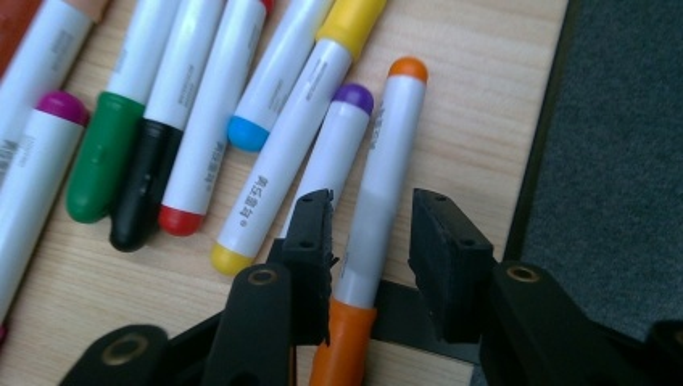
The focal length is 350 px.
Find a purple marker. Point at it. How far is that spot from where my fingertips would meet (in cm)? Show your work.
Where the fingertips would meet: at (368, 213), depth ≈ 11.2 cm
Purple marker: at (350, 111), depth ≈ 12.6 cm
Forward = object depth - fingertip depth = 12.6 - 11.2 = 1.4 cm
Right of the fingertips ≈ -0.5 cm
Down from the fingertips ≈ -3.6 cm
Straight-line distance = sqrt(forward^2 + right^2 + down^2) = sqrt(1.4^2 + (-0.5)^2 + (-3.6)^2) = 3.9 cm
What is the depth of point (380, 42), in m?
0.14
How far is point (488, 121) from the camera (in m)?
0.14
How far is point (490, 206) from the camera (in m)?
0.13
